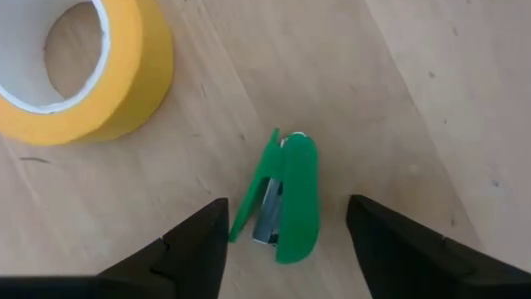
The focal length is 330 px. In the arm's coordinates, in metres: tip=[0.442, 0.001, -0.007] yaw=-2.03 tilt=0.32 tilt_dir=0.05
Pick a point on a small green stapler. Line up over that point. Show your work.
Small green stapler: pixel (284, 201)
Going straight down, the gripper lands at: (289, 209)
Error right in the image ~ 0.000 m
Error up in the image ~ 0.007 m
Image right, in the arm's axes = (cos(yaw), sin(yaw)) = (cos(-2.03), sin(-2.03)) = (-0.443, -0.896)
Image up, in the arm's axes = (-sin(yaw), cos(yaw)) = (0.896, -0.443)
Move = error right * image right + error up * image up = 0.000 * (-0.443, -0.896) + 0.007 * (0.896, -0.443) = (0.006, -0.003) m
New position = tip + move = (0.442, 0.001) + (0.006, -0.003) = (0.448, -0.002) m
Length of the move = sqrt(0.006**2 + (-0.003)**2) = 0.007 m
Lined up already (within 0.02 m)? 0.007 < 0.02, so yes
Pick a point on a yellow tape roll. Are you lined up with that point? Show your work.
Yellow tape roll: pixel (56, 53)
Going straight down, the gripper lands at: (289, 209)
Error right in the image ~ -0.077 m
Error up in the image ~ 0.051 m
Image right, in the arm's axes = (cos(yaw), sin(yaw)) = (cos(-2.03), sin(-2.03)) = (-0.443, -0.896)
Image up, in the arm's axes = (-sin(yaw), cos(yaw)) = (0.896, -0.443)
Move = error right * image right + error up * image up = -0.077 * (-0.443, -0.896) + 0.051 * (0.896, -0.443) = (0.080, 0.046) m
New position = tip + move = (0.442, 0.001) + (0.080, 0.046) = (0.522, 0.047) m
Length of the move = sqrt(0.080**2 + 0.046**2) = 0.092 m
Lined up (within 0.02 m)? 0.092 >= 0.02, so no
